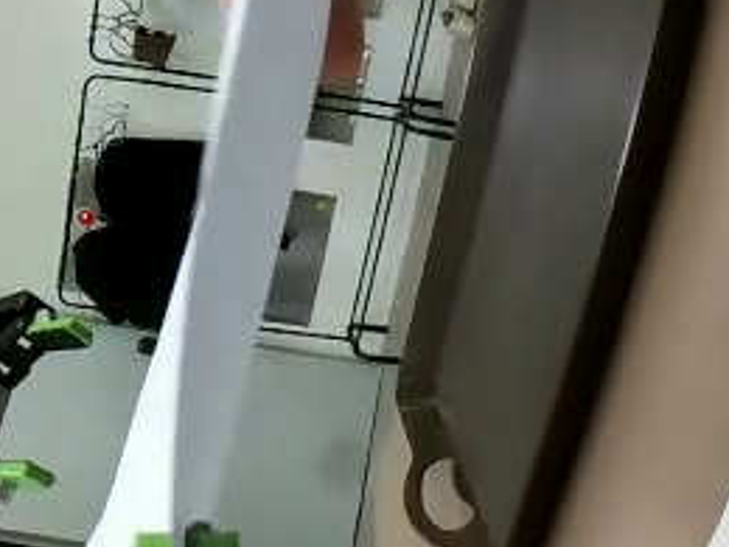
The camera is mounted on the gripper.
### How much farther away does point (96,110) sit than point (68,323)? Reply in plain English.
About 13.1 feet.

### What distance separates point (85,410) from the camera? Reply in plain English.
It's about 17.1 feet away.

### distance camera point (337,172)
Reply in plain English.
Looks like 15.6 feet.

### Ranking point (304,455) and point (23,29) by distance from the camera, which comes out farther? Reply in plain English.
Point (304,455) lies farther out.

